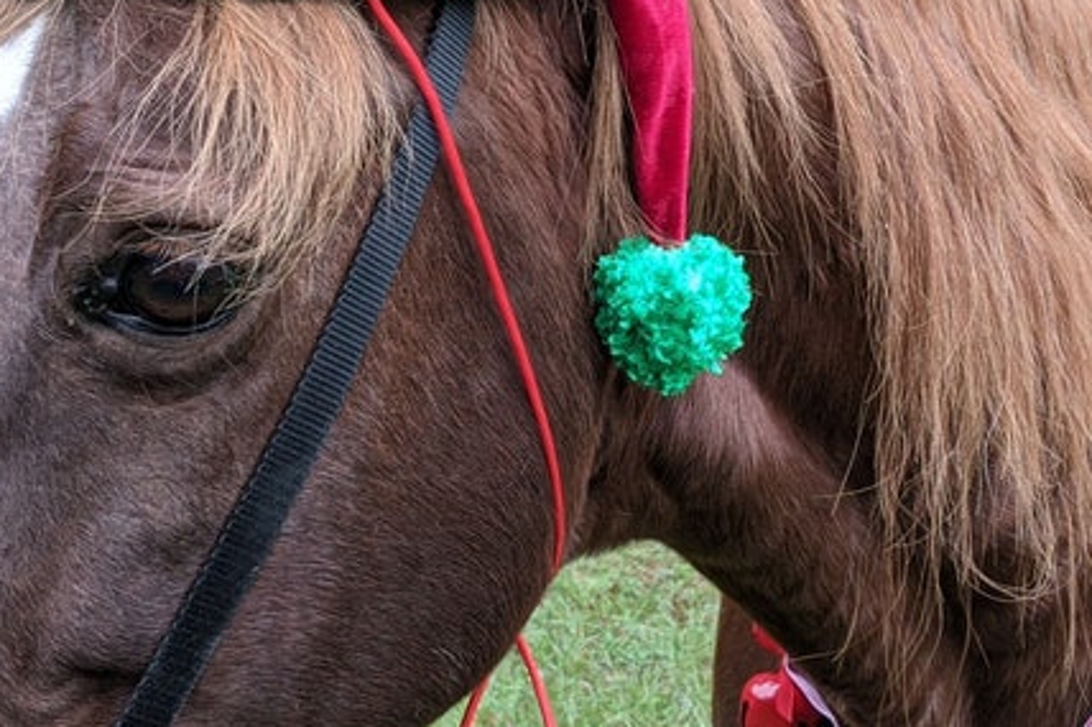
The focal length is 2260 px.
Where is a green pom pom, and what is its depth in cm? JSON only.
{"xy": [672, 309], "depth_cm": 84.5}
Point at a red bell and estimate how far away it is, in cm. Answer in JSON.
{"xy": [776, 715], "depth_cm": 109.9}
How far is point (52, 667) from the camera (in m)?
0.798
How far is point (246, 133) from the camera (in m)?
0.810
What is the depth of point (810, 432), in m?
0.947
